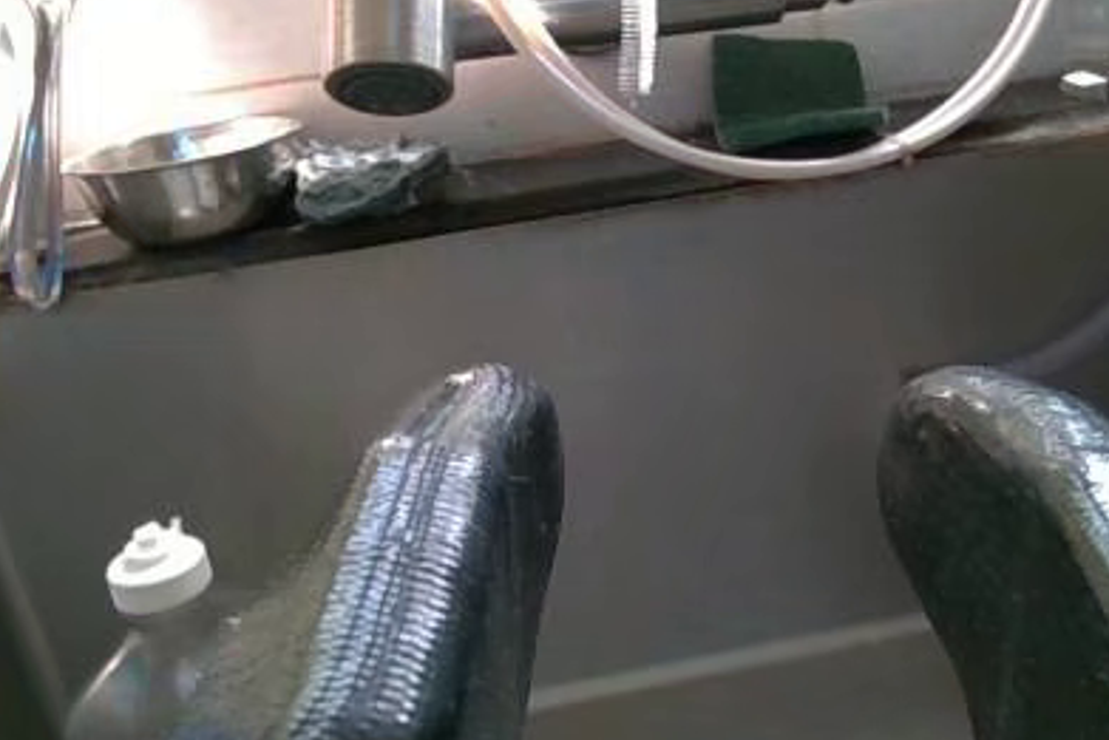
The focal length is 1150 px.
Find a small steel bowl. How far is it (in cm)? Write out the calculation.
Location: (185, 185)
Opposite edges: (96, 204), (291, 164)
Apparent span = sqrt((291 - 96)**2 + (204 - 164)**2) = 199 px
Actual span ~ 7.0 cm
Depth = focal length * actual span / apparent span = 1150 * 7.0 / 199 = 40.5 cm
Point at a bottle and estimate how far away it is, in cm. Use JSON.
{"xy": [123, 721], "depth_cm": 35.5}
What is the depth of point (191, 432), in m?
0.45
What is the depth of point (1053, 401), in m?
0.08
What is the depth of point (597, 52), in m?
0.45
